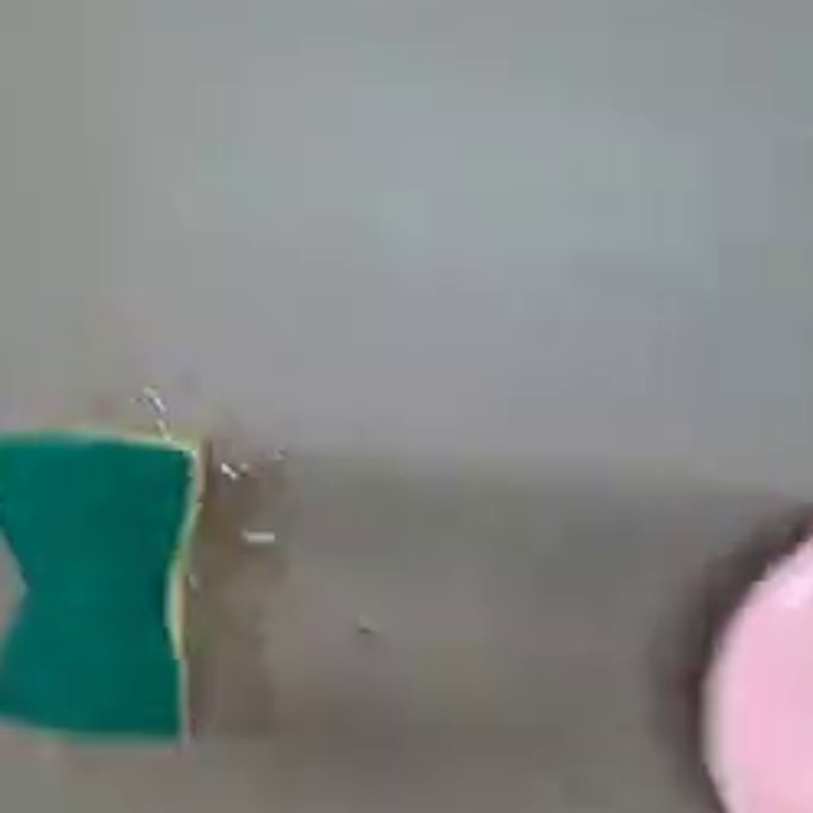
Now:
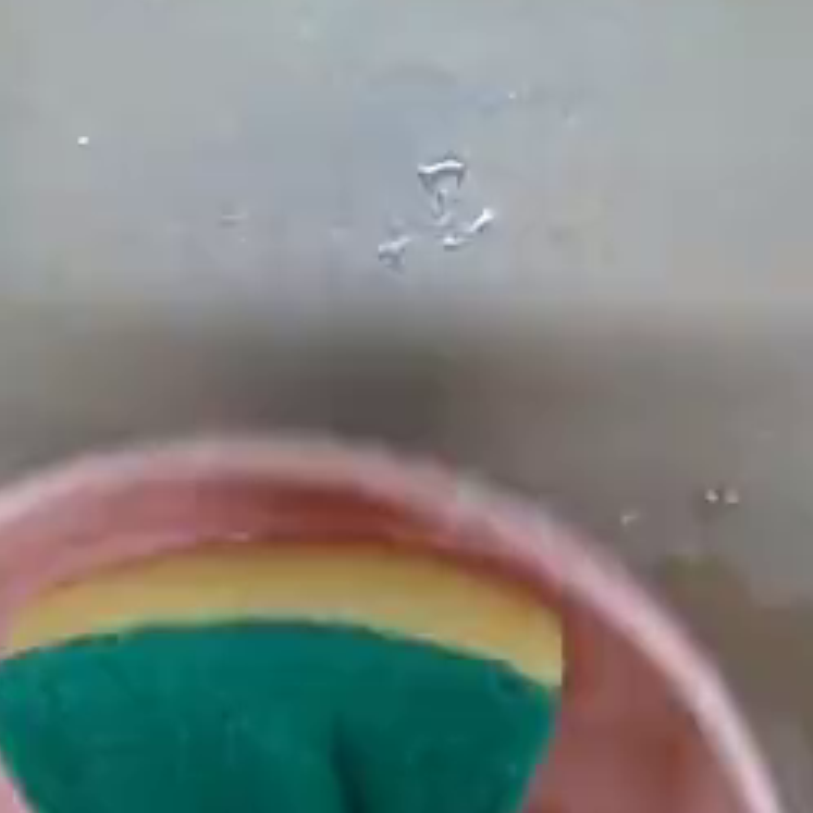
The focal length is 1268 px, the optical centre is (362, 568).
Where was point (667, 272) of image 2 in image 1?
out of view
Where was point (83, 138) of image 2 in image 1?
[776, 323]
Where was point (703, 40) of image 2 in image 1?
out of view
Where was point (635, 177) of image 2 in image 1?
out of view
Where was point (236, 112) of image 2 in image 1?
out of view
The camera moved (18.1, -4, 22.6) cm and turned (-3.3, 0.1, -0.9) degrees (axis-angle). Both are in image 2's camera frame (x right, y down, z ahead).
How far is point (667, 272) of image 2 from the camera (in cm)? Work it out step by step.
Same point in image 1: out of view, so can't triangulate
Depth by eye ≈ 19.0 cm
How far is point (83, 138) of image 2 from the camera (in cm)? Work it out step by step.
Same point in image 1: (776, 323)
Lens distortion: small
With the camera's turn undone = (776, 323) rotated by (3.3, -0.1, 0.9) degrees = (783, 253)
Parallax in x = 783 - 83 = 700 px
Pixels from centre = 783 - 362 = 421 px
Depth = (focal length × move right - pixels from centre × move ahead) / parallax = (1268 × 18.1 - 421 × 22.6) / 700 = (22950.8 - 9514.6) / 700 = 13436.2 / 700 = 19.2 cm
